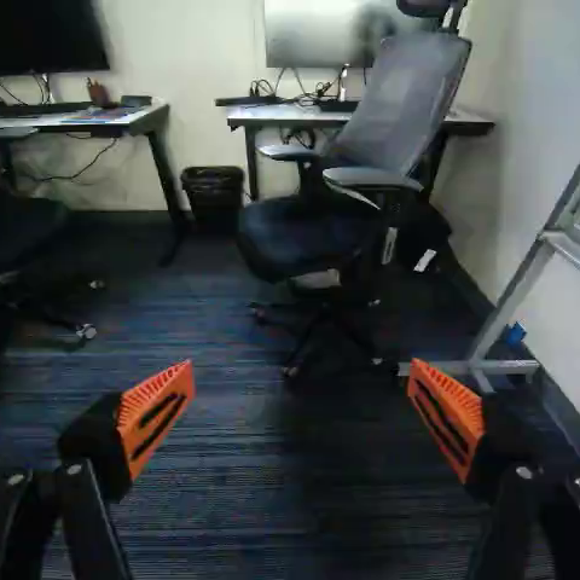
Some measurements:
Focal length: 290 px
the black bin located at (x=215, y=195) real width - 0.33 m
